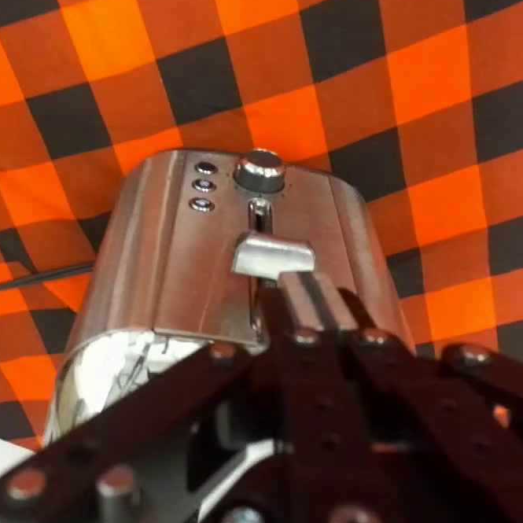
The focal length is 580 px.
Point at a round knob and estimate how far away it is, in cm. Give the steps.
Position in the image: (260, 171)
Endpoints: (238, 165), (283, 176)
Size in the image = sqrt((283 - 238)^2 + (176 - 165)^2) = 46 px
Actual size ≈ 2.4 cm
Distance from the camera = focal length * actual size / size in the image = 580 * 2.4 / 46 = 30.3 cm
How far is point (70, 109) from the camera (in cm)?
33.7
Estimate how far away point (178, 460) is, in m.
0.11
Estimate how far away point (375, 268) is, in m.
0.26
